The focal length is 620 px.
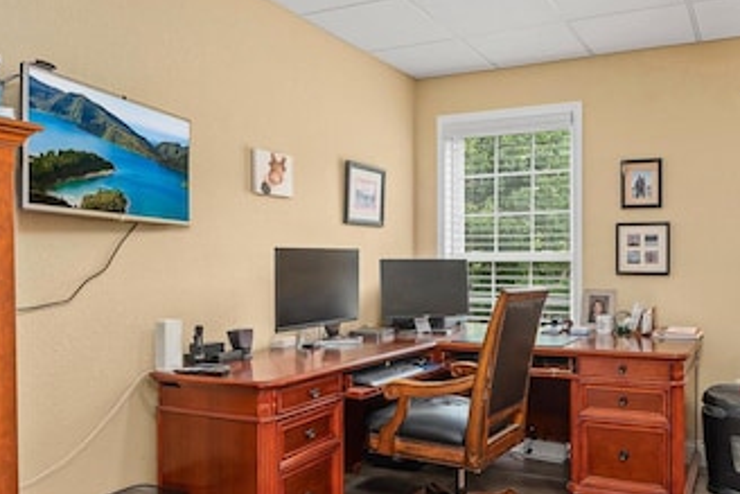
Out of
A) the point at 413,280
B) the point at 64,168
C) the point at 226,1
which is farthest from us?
the point at 413,280

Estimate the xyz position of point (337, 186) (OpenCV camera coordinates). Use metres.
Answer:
(-0.16, -0.37, 3.88)

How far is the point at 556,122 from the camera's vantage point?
4.12 m

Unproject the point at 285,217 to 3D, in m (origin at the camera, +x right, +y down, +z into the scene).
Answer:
(-0.42, -0.16, 3.50)

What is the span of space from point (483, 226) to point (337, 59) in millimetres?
1519

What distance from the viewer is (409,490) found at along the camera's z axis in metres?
3.45

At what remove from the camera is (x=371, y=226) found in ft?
13.7

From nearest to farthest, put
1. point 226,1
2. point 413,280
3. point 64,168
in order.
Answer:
1. point 64,168
2. point 226,1
3. point 413,280

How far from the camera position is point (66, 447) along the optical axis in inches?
99.2

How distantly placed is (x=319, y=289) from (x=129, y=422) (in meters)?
1.09

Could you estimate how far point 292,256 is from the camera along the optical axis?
128 inches

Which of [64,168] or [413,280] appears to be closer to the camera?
[64,168]

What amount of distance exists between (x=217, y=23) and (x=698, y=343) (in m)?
3.04

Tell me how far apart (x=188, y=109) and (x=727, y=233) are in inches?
120

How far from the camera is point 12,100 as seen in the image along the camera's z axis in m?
2.42

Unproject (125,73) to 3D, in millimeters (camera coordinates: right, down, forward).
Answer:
(-941, -696, 2742)

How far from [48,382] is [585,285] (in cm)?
296

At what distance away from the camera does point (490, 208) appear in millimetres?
4410

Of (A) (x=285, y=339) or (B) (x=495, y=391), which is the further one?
(A) (x=285, y=339)

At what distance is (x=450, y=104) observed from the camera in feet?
14.8

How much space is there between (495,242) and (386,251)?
775mm

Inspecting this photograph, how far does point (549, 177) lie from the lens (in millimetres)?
4162
